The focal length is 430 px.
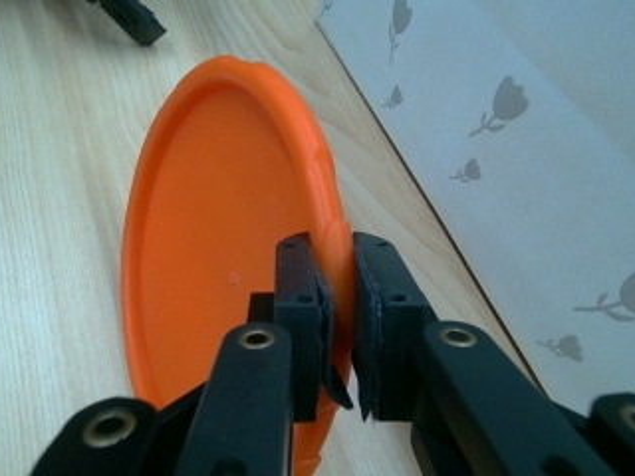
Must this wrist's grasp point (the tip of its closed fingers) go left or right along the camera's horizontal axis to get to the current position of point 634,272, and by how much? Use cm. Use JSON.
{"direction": "right", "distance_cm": 11.3}

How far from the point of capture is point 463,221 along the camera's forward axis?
24.5cm

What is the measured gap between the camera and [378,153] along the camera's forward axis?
0.291 meters

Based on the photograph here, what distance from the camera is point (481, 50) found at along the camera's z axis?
0.204 metres

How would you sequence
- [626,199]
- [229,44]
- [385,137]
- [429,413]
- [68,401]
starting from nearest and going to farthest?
[429,413]
[626,199]
[68,401]
[385,137]
[229,44]

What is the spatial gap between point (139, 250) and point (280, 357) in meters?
0.167

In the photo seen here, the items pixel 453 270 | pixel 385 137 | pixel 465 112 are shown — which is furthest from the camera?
pixel 385 137

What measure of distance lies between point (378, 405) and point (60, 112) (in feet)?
0.928

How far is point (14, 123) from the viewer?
259mm

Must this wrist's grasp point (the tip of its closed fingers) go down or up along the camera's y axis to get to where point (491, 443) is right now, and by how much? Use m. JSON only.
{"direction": "down", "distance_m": 0.018}

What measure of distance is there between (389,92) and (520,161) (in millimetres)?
111

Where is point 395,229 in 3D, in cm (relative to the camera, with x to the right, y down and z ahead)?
(4.7, -0.5, 26.1)

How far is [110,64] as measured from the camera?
30.0 cm

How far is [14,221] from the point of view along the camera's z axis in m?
0.226

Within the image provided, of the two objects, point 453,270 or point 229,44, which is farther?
point 229,44

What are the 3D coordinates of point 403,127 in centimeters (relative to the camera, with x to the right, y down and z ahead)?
(5.4, -7.0, 27.6)

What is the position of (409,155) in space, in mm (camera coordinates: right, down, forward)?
(58, -52, 277)

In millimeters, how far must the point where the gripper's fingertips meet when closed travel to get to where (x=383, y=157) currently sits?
191

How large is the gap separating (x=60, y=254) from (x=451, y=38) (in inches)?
9.06

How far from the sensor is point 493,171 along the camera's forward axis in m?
0.216

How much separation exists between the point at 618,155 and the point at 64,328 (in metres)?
0.244

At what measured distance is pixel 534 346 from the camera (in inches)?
8.47

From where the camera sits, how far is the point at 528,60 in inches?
7.19

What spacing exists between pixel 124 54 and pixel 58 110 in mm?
68

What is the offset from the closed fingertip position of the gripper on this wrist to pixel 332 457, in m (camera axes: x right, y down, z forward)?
(0.003, 0.091, 0.078)

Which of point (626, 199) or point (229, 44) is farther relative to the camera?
point (229, 44)

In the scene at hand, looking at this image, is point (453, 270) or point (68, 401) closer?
point (68, 401)
